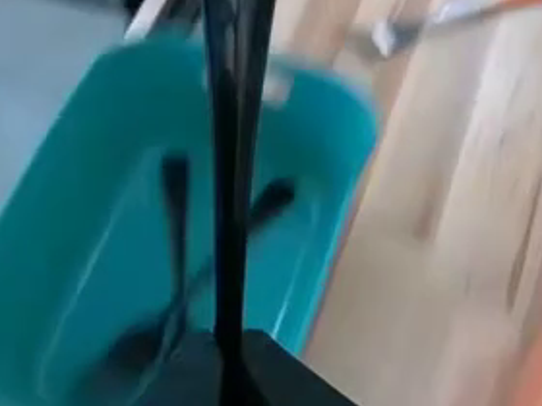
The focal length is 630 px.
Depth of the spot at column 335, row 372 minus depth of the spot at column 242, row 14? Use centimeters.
About 22.8 cm further away.
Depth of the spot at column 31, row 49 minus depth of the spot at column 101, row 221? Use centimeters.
About 123.2 cm further away.
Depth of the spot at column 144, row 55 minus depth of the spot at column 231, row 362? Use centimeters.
About 23.6 cm further away.
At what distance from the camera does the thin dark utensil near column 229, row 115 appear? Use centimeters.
Roughly 9.0 cm from the viewpoint.
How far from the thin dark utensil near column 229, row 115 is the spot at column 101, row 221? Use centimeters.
Approximately 27.0 cm.
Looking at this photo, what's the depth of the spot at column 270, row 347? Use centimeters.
Somewhere near 9.7 cm.
